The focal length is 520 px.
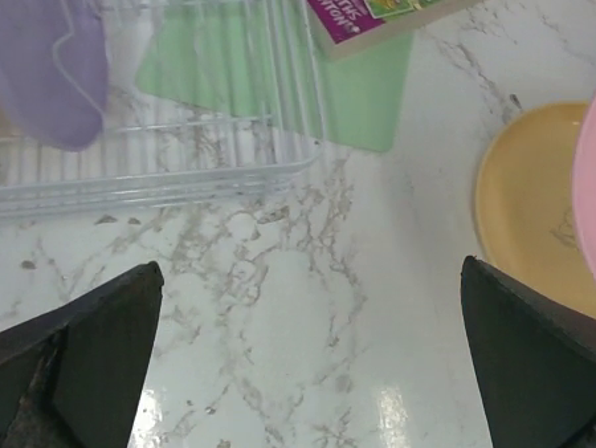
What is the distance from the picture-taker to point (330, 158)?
421mm

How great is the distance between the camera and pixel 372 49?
45.2 cm

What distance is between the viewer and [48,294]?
0.374 m

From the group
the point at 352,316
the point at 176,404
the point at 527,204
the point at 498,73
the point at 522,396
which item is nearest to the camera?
the point at 522,396

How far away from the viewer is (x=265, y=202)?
407 mm

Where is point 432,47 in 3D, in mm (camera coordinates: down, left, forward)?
(-159, -121, 459)

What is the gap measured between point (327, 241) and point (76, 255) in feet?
0.610

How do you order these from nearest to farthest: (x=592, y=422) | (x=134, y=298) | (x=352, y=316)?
(x=592, y=422), (x=134, y=298), (x=352, y=316)

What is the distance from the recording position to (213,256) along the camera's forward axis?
391 mm

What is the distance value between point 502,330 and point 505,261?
30.6 centimetres

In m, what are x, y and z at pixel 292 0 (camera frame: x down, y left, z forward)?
(-0.197, 0.005, 0.451)

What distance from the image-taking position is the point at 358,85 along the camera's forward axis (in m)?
0.440

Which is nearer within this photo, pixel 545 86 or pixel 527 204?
pixel 527 204

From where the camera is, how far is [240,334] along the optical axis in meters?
0.377

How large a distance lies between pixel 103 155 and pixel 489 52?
34.6cm

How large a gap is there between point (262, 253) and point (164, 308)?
0.081 meters

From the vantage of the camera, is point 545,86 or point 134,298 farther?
point 545,86

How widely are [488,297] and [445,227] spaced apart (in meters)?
0.297

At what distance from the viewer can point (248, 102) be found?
42.8 cm

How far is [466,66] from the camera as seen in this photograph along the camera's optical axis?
456 millimetres

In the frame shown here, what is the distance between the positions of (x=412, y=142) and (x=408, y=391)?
0.198 metres

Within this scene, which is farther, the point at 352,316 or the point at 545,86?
the point at 545,86

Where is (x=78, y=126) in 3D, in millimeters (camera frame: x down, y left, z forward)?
(-64, 143, 342)
